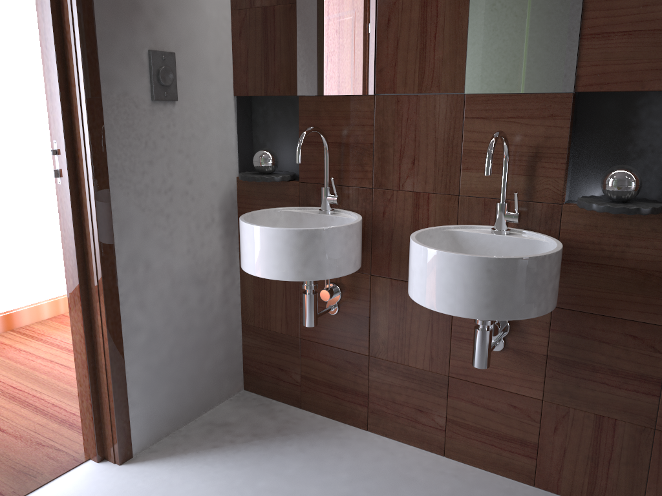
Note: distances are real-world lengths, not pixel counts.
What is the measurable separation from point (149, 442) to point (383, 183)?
1282mm

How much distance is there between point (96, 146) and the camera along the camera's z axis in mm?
1776

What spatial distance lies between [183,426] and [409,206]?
1.24m

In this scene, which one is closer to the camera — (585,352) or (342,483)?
(585,352)

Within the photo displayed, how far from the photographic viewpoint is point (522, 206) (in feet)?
5.74

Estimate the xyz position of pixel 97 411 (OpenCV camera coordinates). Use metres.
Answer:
(-0.81, 0.57, 2.00)

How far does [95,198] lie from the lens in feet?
5.89

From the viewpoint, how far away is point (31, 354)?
2.91 meters

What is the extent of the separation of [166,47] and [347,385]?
1.40 metres

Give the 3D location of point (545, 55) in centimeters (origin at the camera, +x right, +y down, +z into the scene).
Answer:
(61, -55, 163)

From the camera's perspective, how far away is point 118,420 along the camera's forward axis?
1986 mm

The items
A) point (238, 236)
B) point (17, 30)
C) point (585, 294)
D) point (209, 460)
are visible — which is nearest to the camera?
point (585, 294)

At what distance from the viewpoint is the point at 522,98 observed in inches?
66.4

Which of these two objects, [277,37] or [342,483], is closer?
[342,483]

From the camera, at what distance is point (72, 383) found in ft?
8.56

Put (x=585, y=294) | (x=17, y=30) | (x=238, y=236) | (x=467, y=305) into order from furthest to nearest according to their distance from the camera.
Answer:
(x=17, y=30), (x=238, y=236), (x=585, y=294), (x=467, y=305)

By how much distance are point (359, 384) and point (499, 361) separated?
1.87 feet

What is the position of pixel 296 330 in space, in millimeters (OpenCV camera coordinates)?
(-141, 338, 2330)

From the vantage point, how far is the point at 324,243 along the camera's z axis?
1.77m

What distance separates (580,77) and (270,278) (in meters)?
1.07

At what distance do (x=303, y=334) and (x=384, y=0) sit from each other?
4.17 feet

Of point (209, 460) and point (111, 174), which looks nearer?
point (111, 174)

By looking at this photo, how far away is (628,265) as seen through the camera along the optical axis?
1.62 meters
